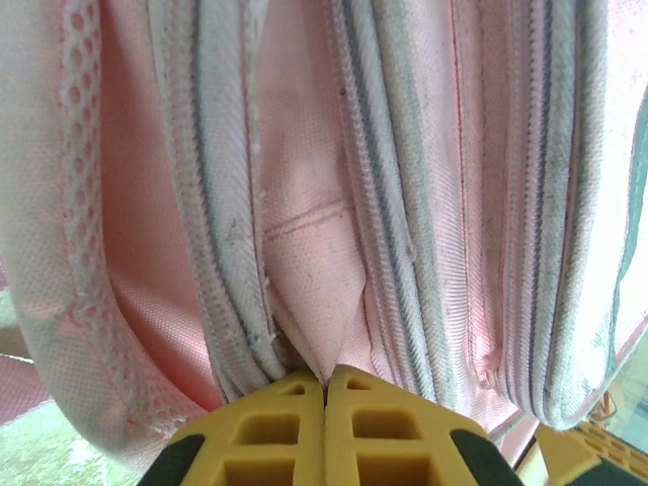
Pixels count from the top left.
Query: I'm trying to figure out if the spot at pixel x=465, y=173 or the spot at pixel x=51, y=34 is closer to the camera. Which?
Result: the spot at pixel x=51, y=34
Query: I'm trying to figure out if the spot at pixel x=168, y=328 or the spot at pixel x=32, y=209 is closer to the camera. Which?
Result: the spot at pixel x=32, y=209
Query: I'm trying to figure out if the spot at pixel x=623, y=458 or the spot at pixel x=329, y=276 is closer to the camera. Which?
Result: the spot at pixel x=329, y=276
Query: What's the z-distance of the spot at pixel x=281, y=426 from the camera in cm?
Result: ~7.3 centimeters
